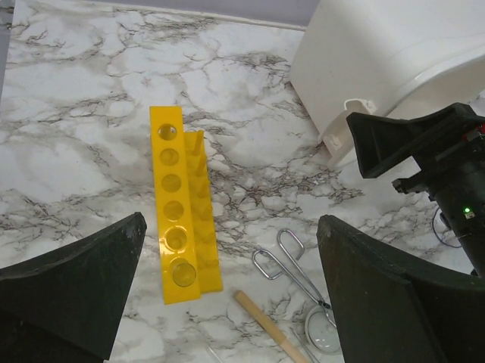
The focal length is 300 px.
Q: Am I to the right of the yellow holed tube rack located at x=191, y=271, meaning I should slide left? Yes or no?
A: yes
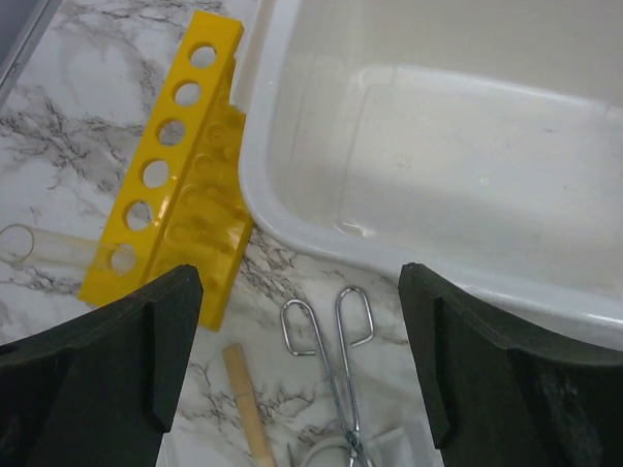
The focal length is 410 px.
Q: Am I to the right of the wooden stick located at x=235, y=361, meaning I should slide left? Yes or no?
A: yes
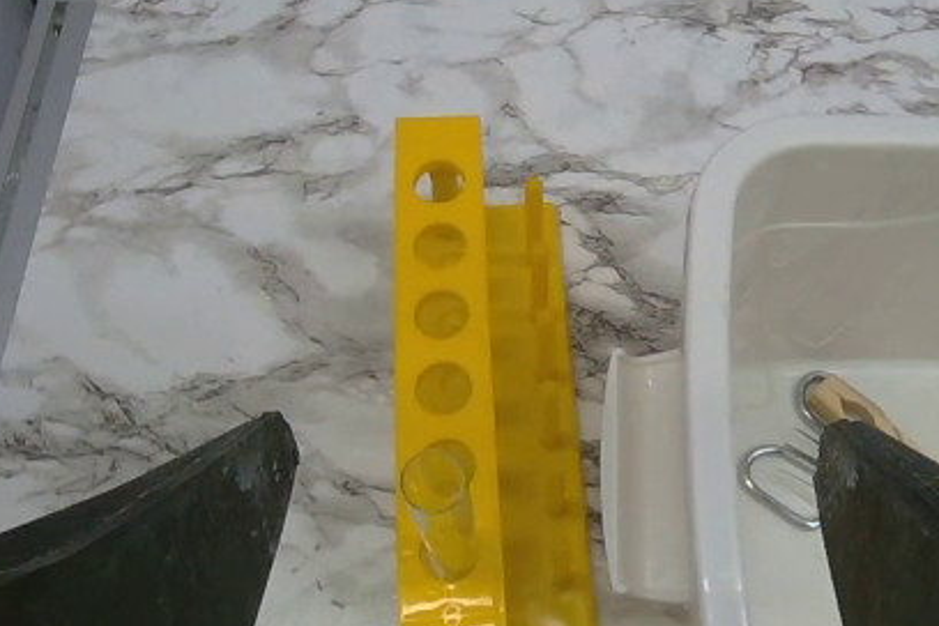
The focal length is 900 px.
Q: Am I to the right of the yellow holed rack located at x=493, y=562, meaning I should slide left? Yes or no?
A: yes
